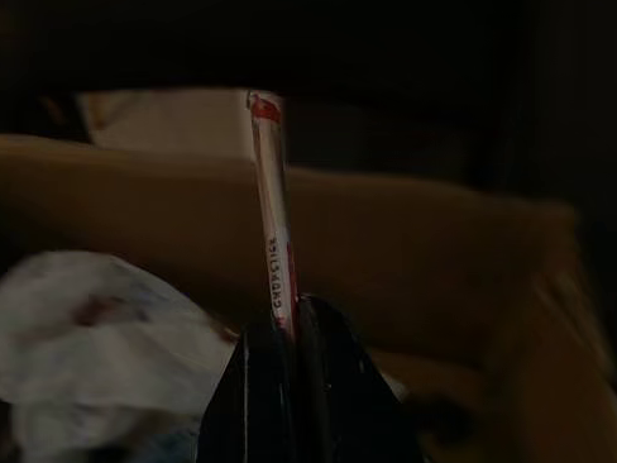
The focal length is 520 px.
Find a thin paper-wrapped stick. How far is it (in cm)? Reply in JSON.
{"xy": [273, 215], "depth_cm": 9.7}
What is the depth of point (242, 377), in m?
0.079
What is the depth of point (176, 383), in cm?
30.1
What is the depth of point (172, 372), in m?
0.308
